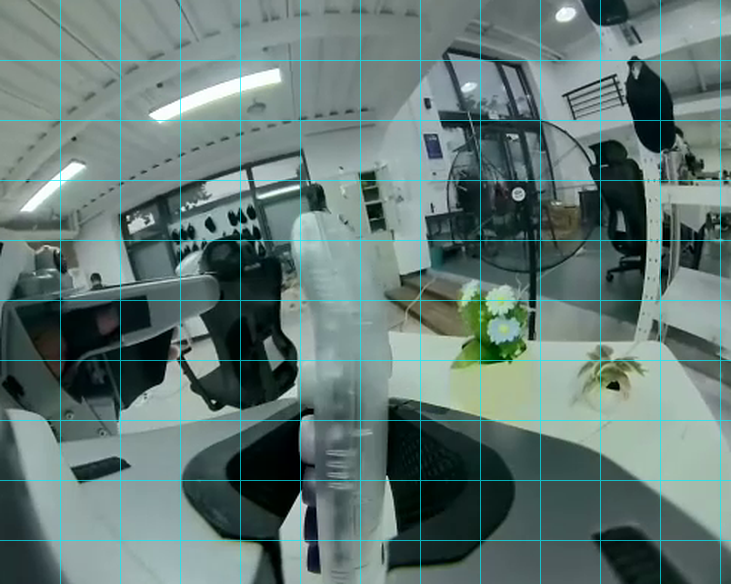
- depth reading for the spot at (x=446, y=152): 3.4m.
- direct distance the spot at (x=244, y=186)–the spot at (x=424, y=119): 3.2m.
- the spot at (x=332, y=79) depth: 2.0m.
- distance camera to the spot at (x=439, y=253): 3.2m.
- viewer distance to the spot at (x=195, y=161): 2.5m.
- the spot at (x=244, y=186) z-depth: 3.0m.
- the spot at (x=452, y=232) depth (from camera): 3.6m.
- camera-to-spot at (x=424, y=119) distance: 3.2m.
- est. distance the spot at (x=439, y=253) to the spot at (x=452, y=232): 0.7m.
